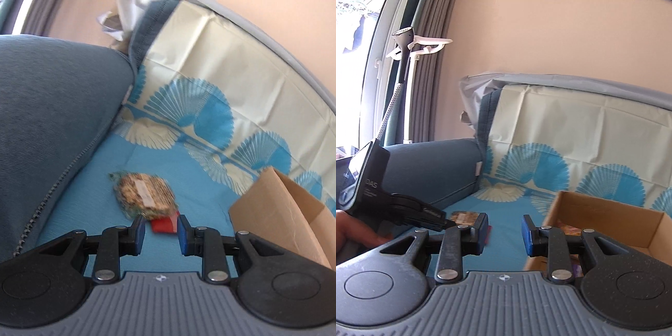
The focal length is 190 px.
**What is the depth value of the garment steamer at (403, 51) in centimetres? Digits only.**
64.7

**How far does the box at (659, 232) lie from the point of view of this shot in centimetres? Digits only.**
32.1

**From the camera, how far is the snack bar at (464, 217) in centimetres? Digits only.**
44.0

